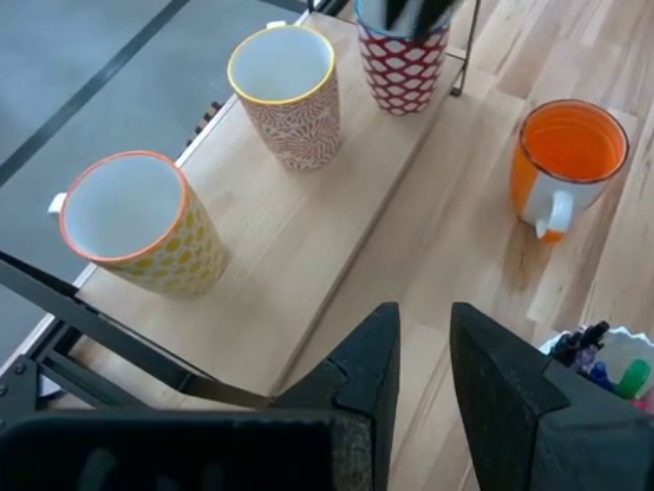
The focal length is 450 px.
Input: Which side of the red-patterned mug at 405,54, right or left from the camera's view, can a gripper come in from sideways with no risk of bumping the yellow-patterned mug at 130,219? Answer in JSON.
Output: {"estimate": "right"}
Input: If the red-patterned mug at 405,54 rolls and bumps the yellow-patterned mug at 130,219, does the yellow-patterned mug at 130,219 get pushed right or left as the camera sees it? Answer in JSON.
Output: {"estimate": "left"}
